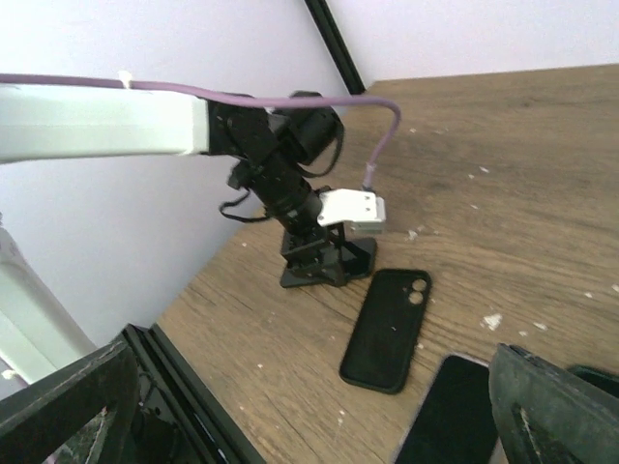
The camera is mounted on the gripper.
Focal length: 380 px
the spot at (276, 94) vs the spot at (221, 283) nearer ... spot at (221, 283)
the spot at (363, 369) distance from lens (cm) ... 41.6
closest to lens, the spot at (288, 166) or the spot at (512, 362) ... spot at (512, 362)
the spot at (170, 244) distance from viewpoint (cm) ... 73.0
the spot at (257, 435) distance from lens (cm) ... 43.1
real distance the spot at (170, 244) to the spot at (276, 94) (cm) ... 38.0
